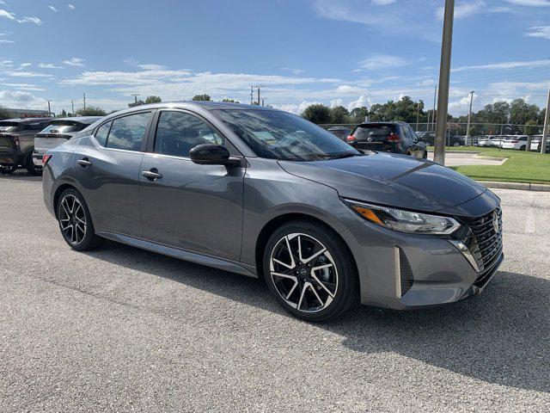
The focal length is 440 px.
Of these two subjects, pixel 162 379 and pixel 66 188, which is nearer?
pixel 162 379

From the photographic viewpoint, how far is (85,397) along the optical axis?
7.77 feet

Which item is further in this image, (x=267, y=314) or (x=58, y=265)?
(x=58, y=265)

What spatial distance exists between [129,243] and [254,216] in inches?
66.1

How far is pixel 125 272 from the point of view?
435cm

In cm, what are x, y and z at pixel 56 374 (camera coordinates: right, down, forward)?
(-129, 99, 260)

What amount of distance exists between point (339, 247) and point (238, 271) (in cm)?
97

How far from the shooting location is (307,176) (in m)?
3.14

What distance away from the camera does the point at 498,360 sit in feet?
8.78

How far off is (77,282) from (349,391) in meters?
2.80

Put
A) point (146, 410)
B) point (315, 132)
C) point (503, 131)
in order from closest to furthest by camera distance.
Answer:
point (146, 410) → point (315, 132) → point (503, 131)

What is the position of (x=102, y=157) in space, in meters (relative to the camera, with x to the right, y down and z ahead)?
(-1.77, -0.51, 4.55)

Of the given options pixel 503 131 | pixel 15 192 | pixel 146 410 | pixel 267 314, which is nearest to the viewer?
pixel 146 410

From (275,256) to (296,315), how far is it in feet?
1.50

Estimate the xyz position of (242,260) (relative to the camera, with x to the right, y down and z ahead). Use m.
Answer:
(-0.25, 0.42, 3.48)

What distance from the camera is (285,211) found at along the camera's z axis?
3.14 m

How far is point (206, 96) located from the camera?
70750 millimetres

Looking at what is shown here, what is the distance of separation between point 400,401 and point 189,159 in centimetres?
250

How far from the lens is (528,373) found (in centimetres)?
254

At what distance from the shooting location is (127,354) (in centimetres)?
282

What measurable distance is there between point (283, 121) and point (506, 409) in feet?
9.54

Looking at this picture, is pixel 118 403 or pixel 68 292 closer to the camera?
pixel 118 403

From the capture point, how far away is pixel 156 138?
4145mm
